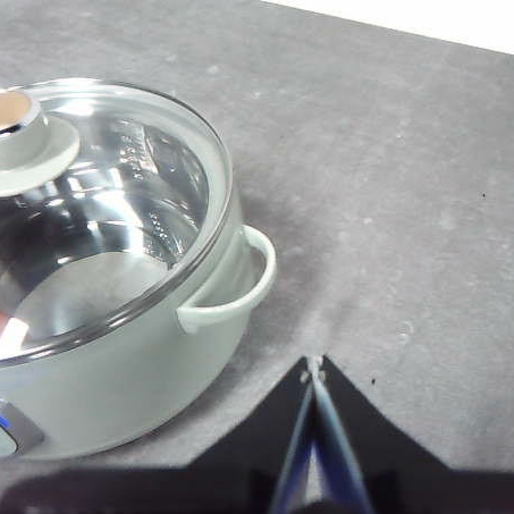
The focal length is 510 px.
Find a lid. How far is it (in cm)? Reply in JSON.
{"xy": [86, 192], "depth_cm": 41.4}
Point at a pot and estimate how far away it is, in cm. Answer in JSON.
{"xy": [104, 280], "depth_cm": 42.4}
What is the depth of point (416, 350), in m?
0.398
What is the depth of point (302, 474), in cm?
10.7
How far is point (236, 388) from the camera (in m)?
0.377
